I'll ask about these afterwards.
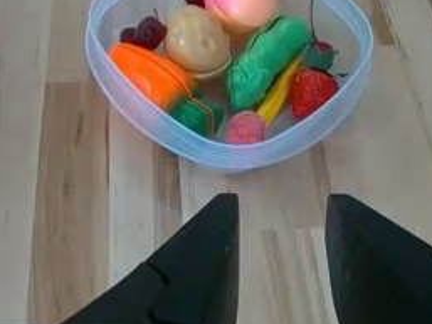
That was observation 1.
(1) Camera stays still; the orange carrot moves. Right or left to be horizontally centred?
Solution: right
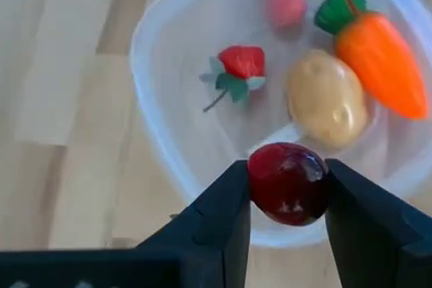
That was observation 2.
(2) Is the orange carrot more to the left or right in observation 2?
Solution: right
